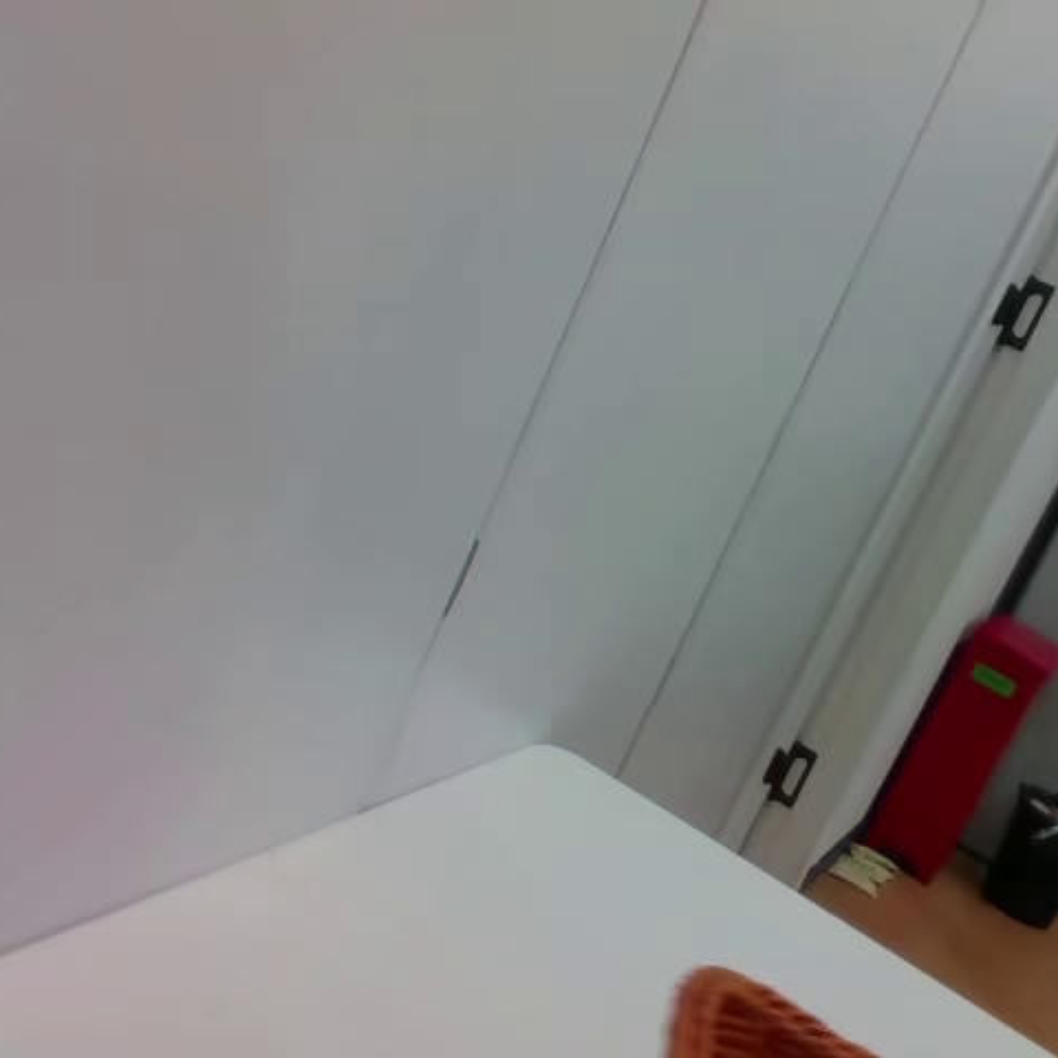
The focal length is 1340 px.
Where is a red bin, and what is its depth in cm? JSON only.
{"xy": [970, 748], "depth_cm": 306.1}
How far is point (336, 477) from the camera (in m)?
0.53
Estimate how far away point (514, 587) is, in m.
0.72
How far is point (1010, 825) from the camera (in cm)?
319.5
